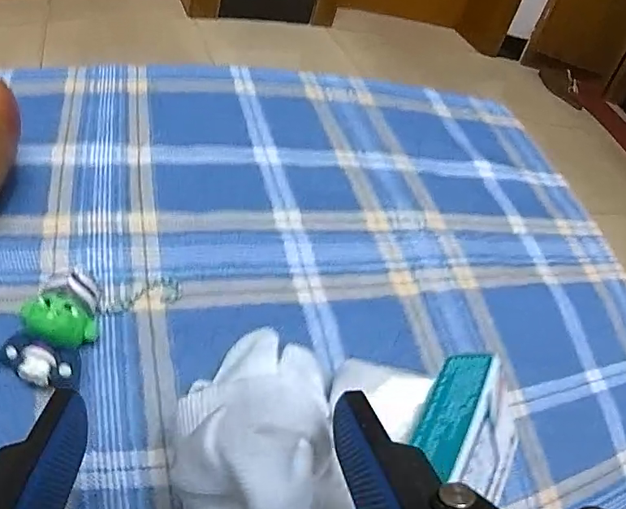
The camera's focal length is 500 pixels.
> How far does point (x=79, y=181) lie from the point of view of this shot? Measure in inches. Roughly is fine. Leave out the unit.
8
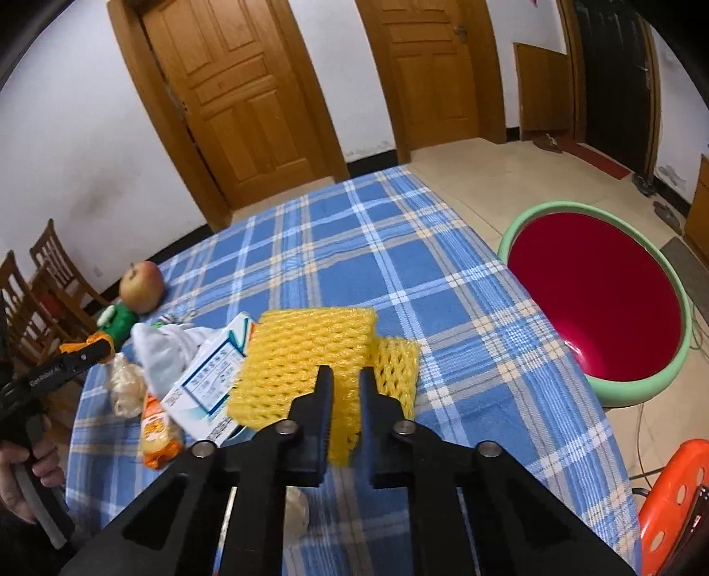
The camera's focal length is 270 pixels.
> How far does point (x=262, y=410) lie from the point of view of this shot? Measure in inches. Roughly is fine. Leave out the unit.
5
